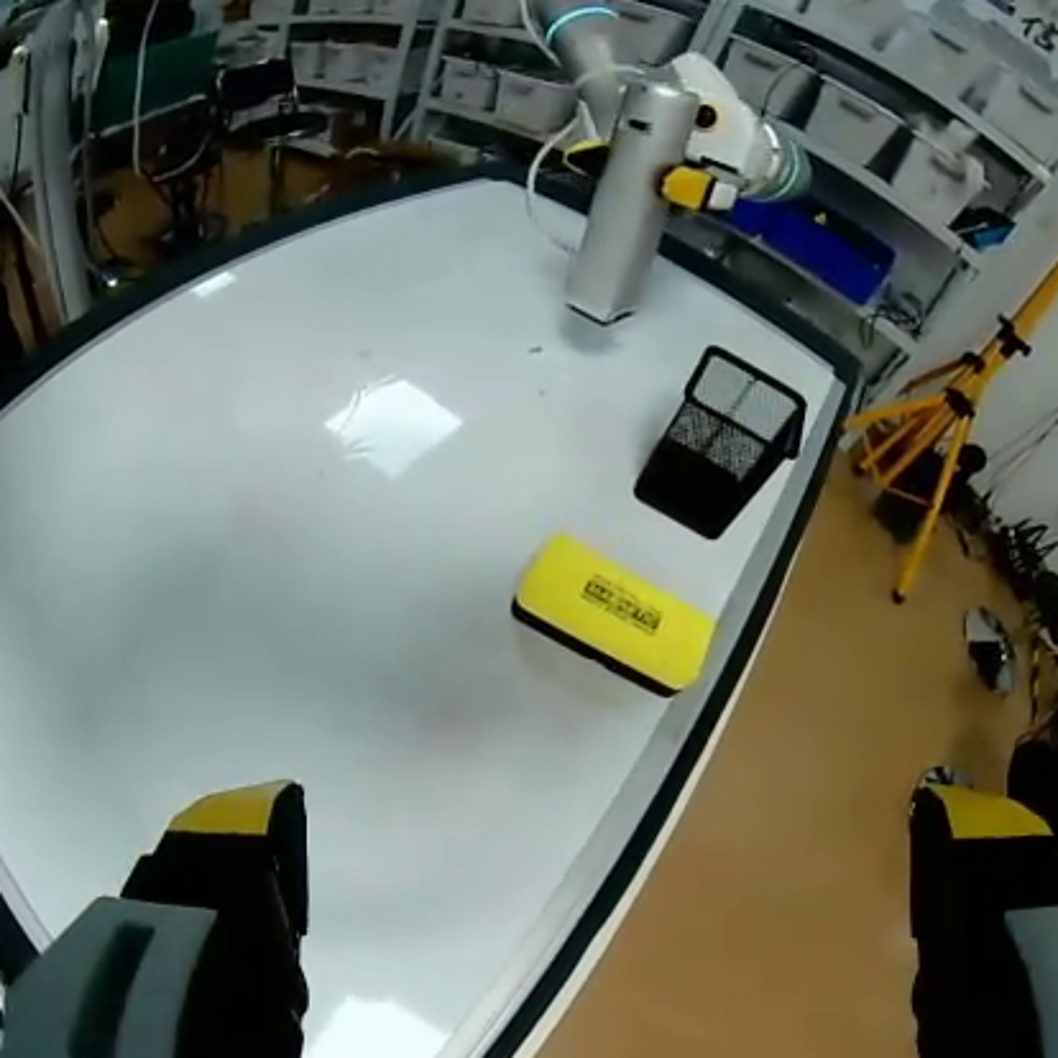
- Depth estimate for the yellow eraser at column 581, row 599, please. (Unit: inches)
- ~11.4 in
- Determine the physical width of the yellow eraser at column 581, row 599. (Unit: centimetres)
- ~5.3 cm
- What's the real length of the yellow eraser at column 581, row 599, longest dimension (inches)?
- ~4.2 in
